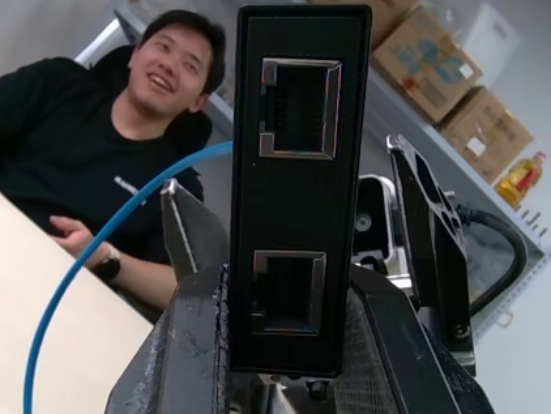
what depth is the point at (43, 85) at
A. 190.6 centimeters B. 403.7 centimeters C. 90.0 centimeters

C. 90.0 centimeters

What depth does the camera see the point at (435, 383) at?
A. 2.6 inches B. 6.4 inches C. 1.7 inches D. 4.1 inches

A. 2.6 inches

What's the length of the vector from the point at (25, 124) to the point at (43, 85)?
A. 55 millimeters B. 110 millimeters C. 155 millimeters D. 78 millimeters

D. 78 millimeters

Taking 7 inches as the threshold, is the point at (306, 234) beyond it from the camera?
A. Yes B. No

B. No

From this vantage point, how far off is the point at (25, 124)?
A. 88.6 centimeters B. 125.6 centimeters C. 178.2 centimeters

A. 88.6 centimeters

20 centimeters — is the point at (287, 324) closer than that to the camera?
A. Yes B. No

A. Yes

